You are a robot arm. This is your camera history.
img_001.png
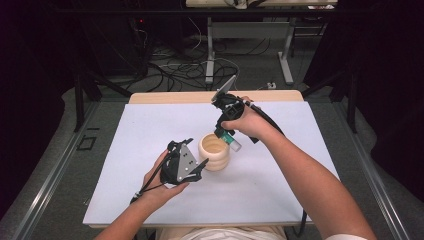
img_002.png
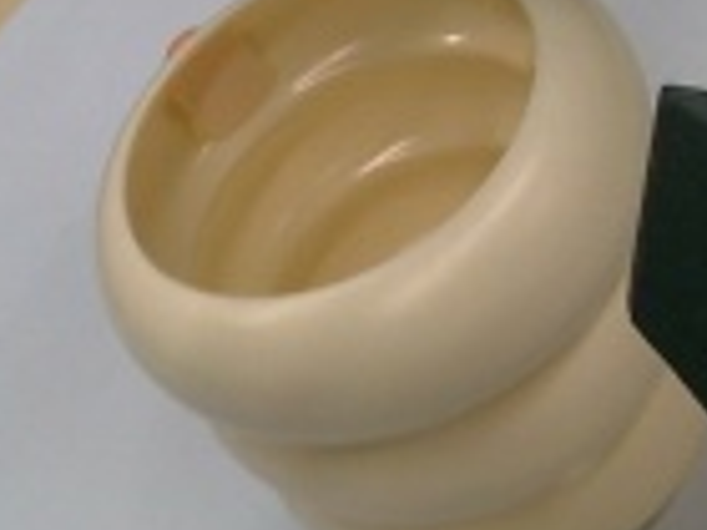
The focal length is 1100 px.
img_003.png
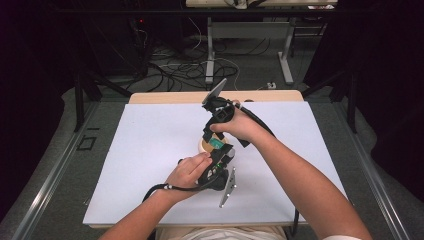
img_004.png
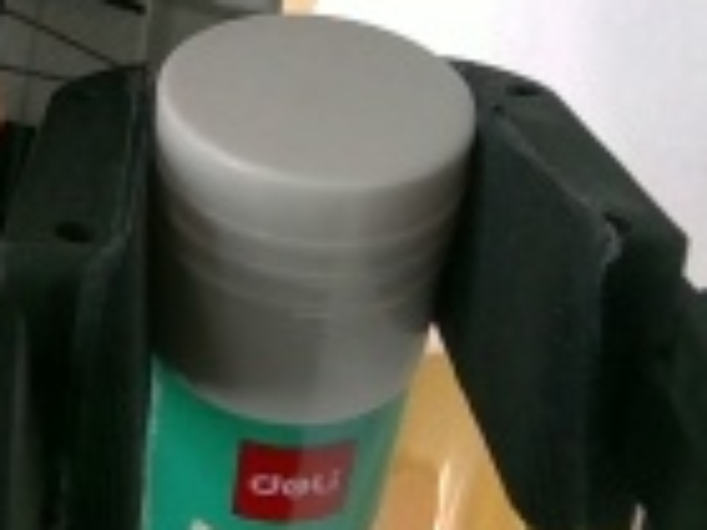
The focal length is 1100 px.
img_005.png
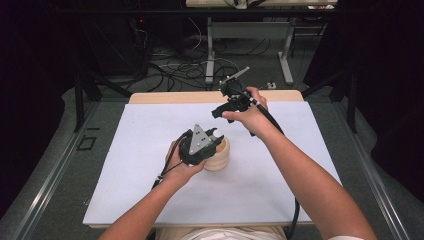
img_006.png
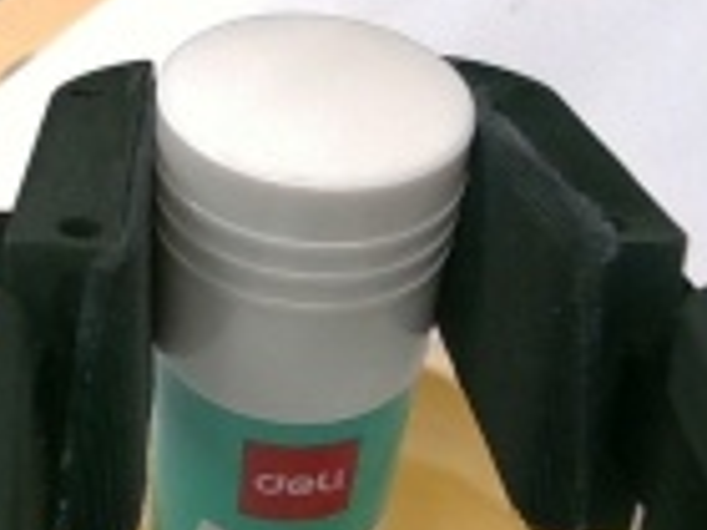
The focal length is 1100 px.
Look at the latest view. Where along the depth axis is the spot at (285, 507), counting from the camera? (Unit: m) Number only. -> 0.108
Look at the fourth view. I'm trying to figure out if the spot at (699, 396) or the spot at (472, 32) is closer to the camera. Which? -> spot at (699, 396)
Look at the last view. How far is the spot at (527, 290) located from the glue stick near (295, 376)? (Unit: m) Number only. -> 0.022
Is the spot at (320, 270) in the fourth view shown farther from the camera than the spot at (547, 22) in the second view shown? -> nope
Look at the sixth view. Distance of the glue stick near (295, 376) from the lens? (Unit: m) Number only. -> 0.098
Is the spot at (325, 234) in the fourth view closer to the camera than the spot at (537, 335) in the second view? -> yep
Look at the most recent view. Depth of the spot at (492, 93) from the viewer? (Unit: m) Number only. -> 0.103
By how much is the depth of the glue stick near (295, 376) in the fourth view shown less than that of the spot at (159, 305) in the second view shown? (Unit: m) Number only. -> 0.081
